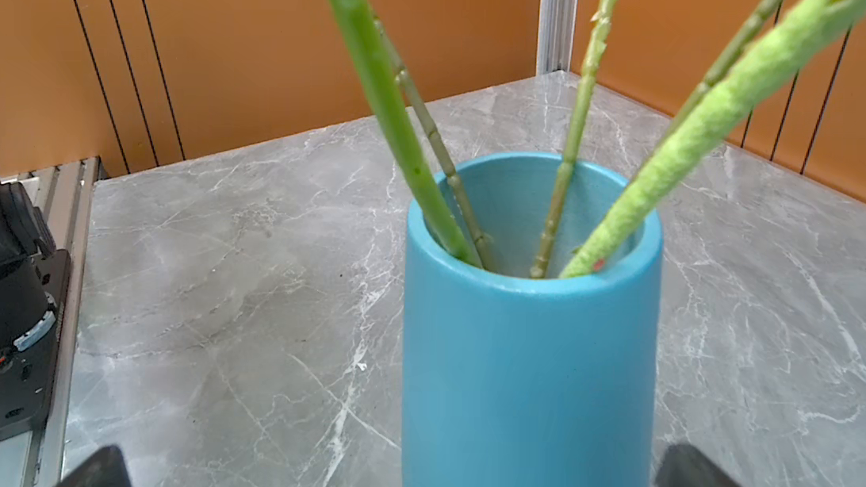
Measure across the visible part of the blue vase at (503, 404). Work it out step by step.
Physical size ≈ 7.2 cm
Opposite edges: (403, 403), (654, 407)
Apparent size = sqrt((654 - 403)^2 + (407 - 403)^2) = 251 px
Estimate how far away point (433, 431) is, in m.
0.16
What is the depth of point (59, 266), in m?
0.50
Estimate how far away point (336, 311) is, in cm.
43.7
